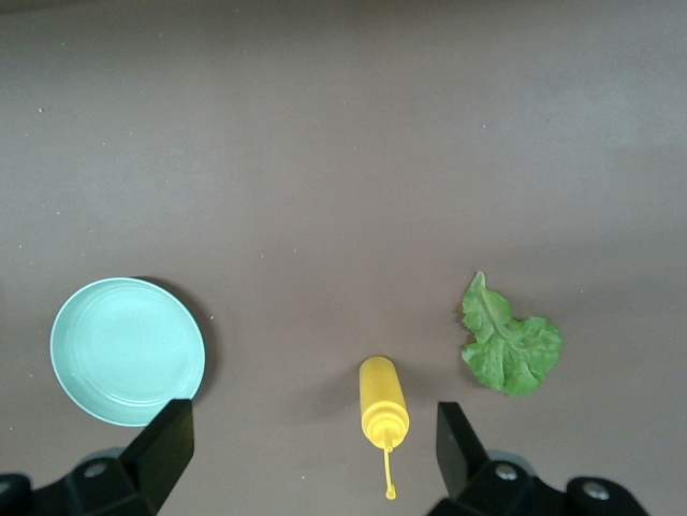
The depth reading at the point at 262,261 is 53.0 centimetres.
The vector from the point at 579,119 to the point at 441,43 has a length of 19.0 centimetres.
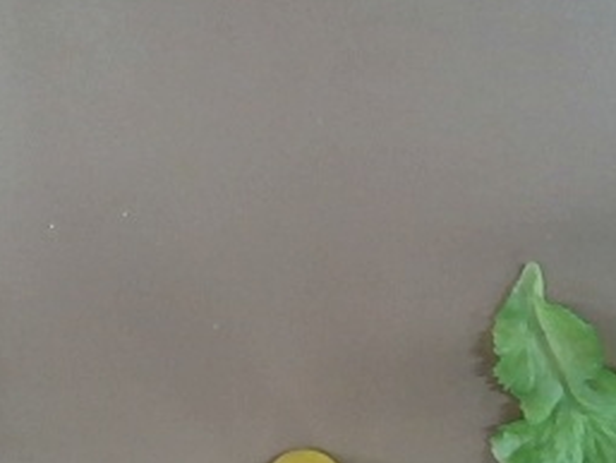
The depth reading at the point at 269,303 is 54.1 centimetres.
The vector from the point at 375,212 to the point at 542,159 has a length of 10.0 centimetres.
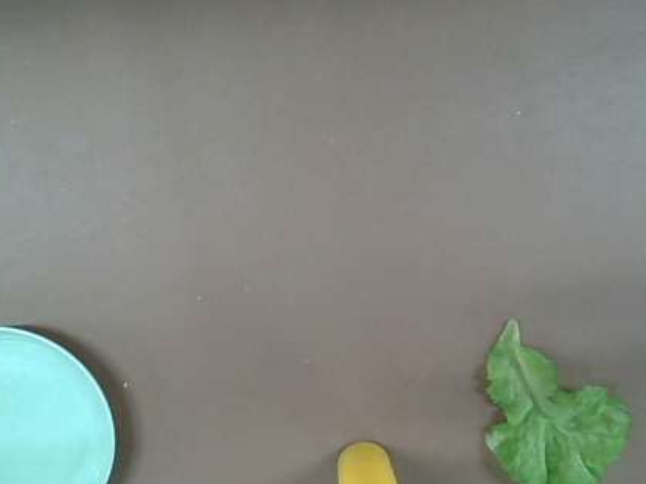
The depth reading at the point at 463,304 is 52.8 centimetres.
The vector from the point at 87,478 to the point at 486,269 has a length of 40.4 centimetres.
